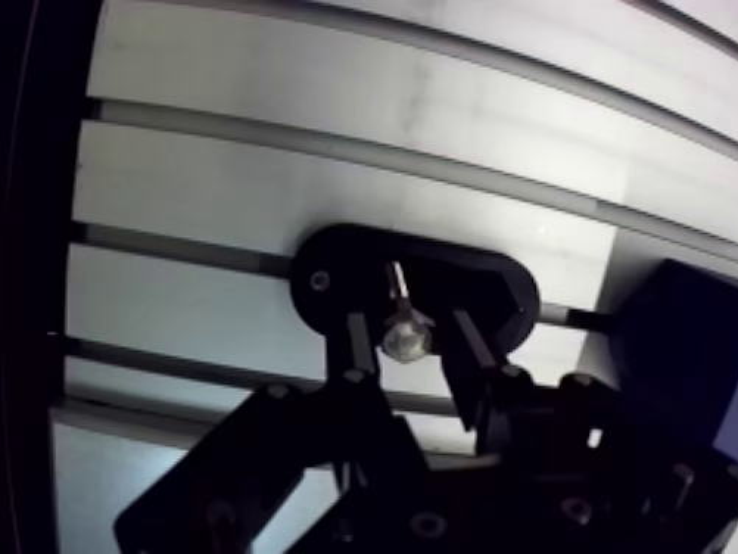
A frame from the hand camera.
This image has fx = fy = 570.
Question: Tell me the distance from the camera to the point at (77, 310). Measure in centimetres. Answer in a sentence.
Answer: The camera is 21 cm from the point at (77, 310).

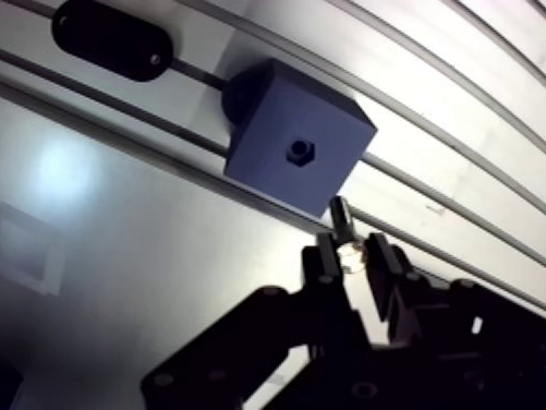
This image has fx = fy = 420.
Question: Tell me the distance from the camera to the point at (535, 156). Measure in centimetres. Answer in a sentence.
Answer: The camera is 34 cm from the point at (535, 156).

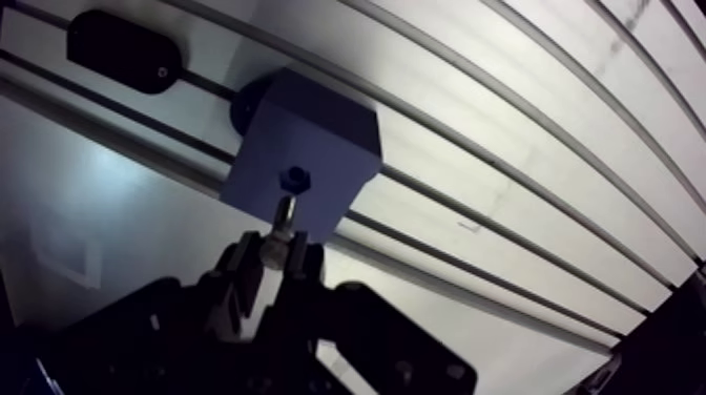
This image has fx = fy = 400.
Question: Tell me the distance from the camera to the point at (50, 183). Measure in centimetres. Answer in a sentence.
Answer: The camera is 31 cm from the point at (50, 183).

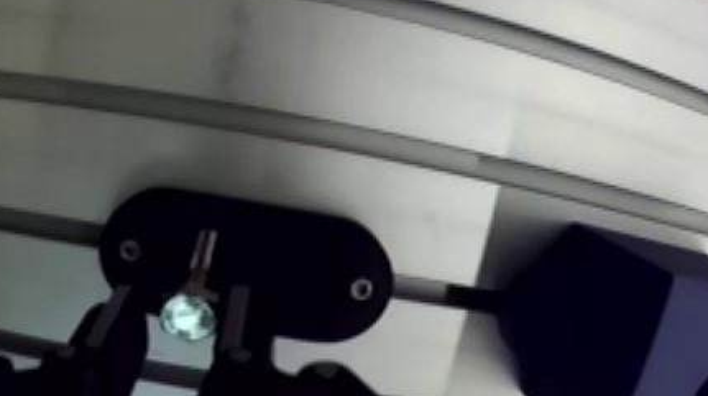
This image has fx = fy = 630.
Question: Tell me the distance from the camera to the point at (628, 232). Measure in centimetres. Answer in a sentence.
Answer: The camera is 24 cm from the point at (628, 232).

